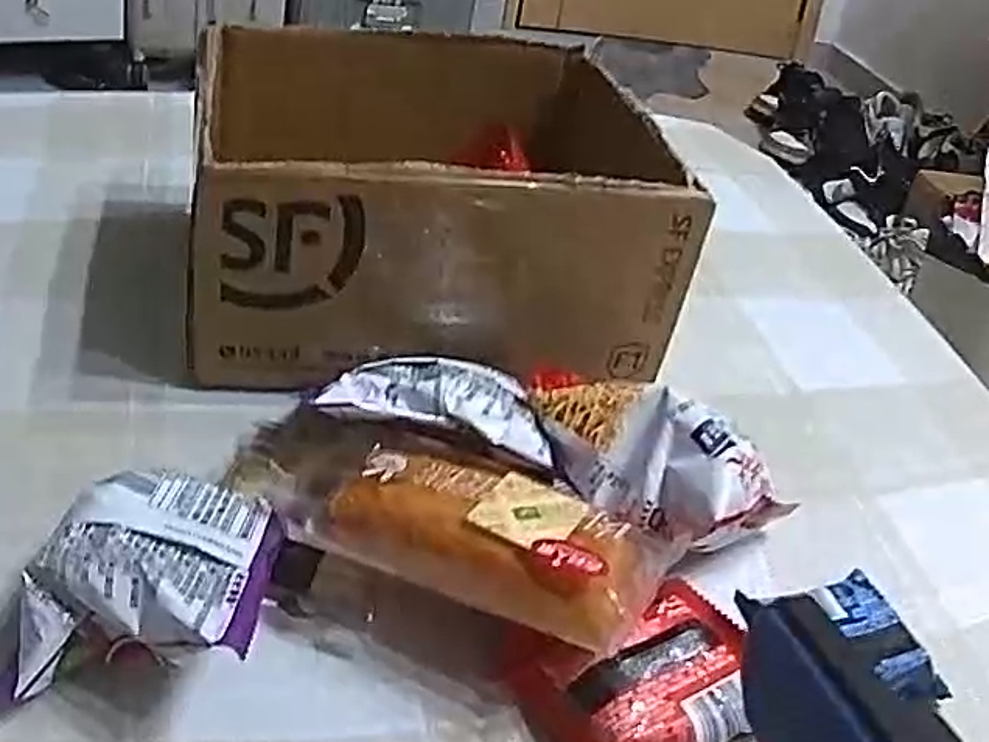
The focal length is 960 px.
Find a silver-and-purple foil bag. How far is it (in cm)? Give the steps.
Location: (142, 573)
Endpoints: (23, 597), (282, 543)
Apparent size = sqrt((282 - 23)^2 + (597 - 543)^2) = 265 px
Physical size ≈ 9.4 cm
Distance from the camera = focal length * physical size / apparent size = 960 * 9.4 / 265 = 34.1 cm
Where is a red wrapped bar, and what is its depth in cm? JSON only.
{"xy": [641, 691], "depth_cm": 30.4}
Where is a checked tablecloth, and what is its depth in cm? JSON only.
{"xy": [55, 310], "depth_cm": 49.0}
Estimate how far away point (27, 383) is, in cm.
44.1
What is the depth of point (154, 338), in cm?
48.0
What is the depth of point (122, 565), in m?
0.31
